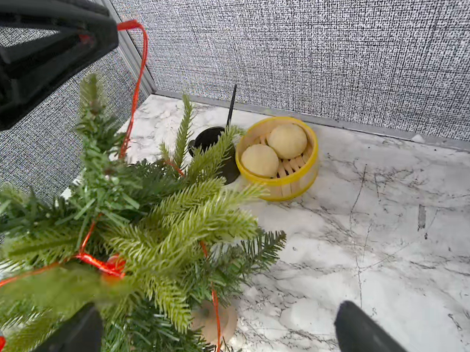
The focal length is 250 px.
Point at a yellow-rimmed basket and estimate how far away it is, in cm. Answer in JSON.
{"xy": [297, 175], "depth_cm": 46.1}
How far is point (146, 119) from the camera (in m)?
0.84
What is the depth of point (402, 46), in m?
0.40
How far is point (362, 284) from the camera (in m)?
0.39
